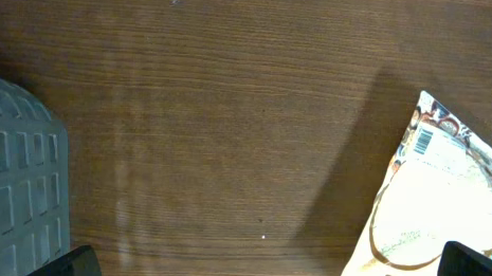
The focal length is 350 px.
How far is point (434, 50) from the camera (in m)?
0.347
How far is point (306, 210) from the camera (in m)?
0.339
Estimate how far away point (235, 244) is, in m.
0.334
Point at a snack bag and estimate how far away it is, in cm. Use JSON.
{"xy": [453, 186], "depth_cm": 31.5}
